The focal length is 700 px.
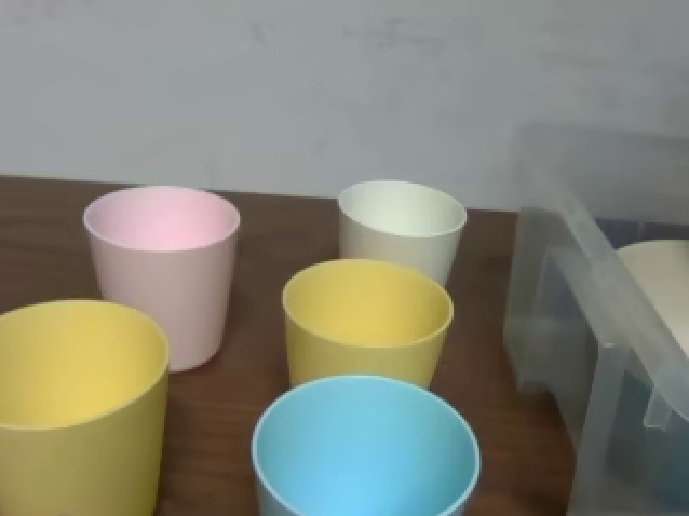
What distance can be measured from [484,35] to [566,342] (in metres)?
0.305

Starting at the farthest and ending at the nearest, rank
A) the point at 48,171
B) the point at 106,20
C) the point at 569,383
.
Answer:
1. the point at 48,171
2. the point at 106,20
3. the point at 569,383

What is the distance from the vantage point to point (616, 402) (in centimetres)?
24.5

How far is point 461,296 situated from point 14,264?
0.975ft

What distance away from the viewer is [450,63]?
565 millimetres

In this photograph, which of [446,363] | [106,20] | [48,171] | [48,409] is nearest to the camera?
[48,409]

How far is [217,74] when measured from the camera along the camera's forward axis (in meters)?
0.568

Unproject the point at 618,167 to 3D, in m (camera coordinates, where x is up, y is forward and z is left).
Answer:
(0.054, 0.408, -0.164)

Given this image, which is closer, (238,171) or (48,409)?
(48,409)

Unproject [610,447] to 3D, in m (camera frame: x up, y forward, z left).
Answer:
(-0.072, 0.254, -0.101)

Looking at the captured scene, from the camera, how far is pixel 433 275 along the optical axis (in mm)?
400

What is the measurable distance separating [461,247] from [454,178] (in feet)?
0.258

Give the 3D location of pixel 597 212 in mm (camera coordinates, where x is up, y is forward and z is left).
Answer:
(28, 421, -156)

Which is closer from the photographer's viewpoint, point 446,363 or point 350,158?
point 446,363

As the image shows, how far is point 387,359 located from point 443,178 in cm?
34.6

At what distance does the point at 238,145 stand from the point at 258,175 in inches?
1.17

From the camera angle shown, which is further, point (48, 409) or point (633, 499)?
point (48, 409)

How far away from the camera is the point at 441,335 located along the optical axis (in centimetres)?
30.5

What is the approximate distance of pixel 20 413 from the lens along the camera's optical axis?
0.962 ft

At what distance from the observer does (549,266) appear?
351 millimetres

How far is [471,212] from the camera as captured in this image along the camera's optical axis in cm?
62.5

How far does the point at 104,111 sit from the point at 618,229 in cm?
40.2

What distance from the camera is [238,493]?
31.9 centimetres
